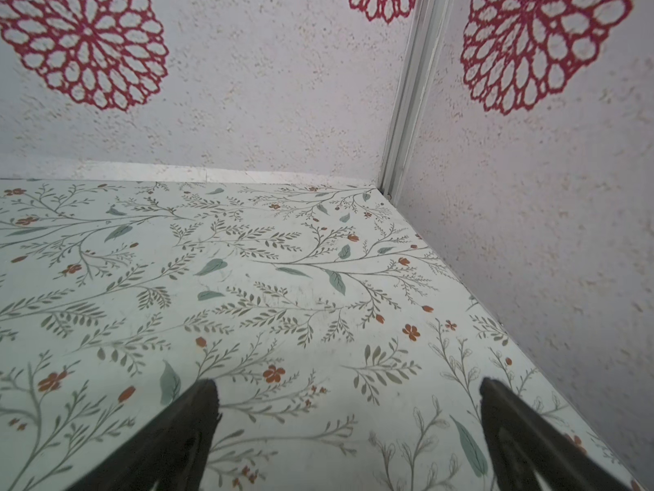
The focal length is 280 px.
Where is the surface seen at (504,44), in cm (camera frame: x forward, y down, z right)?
(31.7, -23.4, 22.1)

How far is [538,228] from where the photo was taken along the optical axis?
11.42 inches

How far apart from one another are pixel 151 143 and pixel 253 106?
0.166m

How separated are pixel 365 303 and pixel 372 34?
1.341 feet

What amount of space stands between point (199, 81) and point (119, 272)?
28.8 cm

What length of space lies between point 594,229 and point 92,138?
636 mm

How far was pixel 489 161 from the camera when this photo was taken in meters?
0.346

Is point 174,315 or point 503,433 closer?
point 503,433

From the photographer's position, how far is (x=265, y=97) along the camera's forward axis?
448 mm

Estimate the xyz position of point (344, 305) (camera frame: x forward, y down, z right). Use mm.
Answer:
(272, 56, 19)

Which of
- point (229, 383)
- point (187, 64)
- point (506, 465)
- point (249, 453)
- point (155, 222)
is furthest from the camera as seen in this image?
point (187, 64)

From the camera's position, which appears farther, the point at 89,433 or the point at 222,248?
the point at 222,248

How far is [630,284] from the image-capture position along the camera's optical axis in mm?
216

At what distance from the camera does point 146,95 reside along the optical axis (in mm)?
413

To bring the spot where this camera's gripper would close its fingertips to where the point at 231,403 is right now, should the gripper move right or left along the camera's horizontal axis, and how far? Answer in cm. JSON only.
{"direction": "left", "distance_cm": 7.0}

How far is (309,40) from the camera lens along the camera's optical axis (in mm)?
419

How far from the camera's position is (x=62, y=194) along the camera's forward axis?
0.367 m

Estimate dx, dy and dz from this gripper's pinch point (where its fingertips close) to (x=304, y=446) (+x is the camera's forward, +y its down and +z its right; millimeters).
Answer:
(81, 69, -20)

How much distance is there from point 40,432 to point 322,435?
0.160 meters

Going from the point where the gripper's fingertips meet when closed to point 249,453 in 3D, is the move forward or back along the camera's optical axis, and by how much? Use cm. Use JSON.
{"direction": "forward", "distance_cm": 7.6}

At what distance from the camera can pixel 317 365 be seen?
0.220 m

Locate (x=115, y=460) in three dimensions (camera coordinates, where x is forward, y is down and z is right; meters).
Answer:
(0.066, 0.045, -0.047)

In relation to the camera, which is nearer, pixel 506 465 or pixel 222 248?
pixel 506 465

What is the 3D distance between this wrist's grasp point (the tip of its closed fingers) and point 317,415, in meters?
0.114

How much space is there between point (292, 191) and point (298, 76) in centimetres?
17.3

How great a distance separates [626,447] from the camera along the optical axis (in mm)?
224

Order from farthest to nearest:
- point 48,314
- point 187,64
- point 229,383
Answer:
1. point 187,64
2. point 48,314
3. point 229,383
